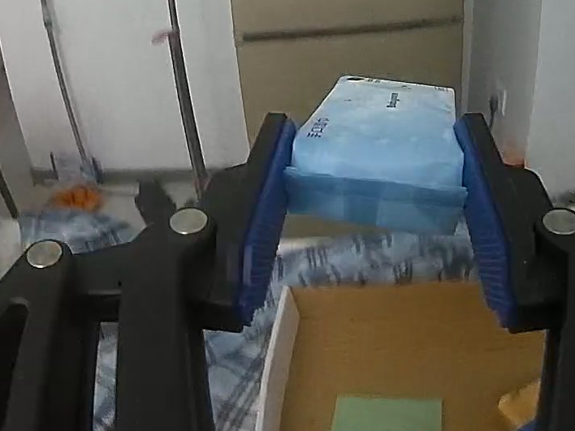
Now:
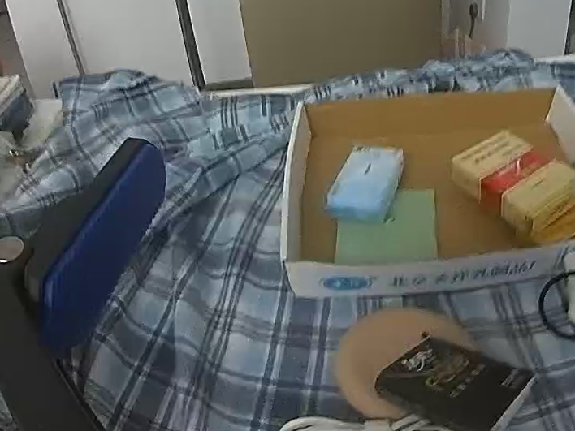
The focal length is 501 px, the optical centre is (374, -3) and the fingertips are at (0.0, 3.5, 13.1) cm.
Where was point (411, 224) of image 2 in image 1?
out of view
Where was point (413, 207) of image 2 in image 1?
[415, 420]
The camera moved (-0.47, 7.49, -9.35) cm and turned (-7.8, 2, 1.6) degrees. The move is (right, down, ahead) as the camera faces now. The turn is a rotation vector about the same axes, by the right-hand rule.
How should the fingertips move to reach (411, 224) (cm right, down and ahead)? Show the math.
Match in image 1: out of view, so can't triangulate
Depth by eye ≈ 33.6 cm
Right of the camera ≈ 2.6 cm
Down from the camera ≈ 16.5 cm
Offset = (right, down, depth) - fingertips = (2.6, 16.5, 33.6) - (0.0, 3.5, 13.1) = (2.6, 13.0, 20.5) cm
If I closed now, would that point be between the fingertips? no
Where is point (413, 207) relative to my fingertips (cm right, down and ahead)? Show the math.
Match in image 1: (415, 420)
Lens distortion: too large to triangulate
Depth by eye ≈ 35.4 cm
Right of the camera ≈ 2.9 cm
Down from the camera ≈ 15.9 cm
Offset = (right, down, depth) - fingertips = (2.9, 15.9, 35.4) - (0.0, 3.5, 13.1) = (2.9, 12.4, 22.3) cm
If I closed now, would that point be between the fingertips? no
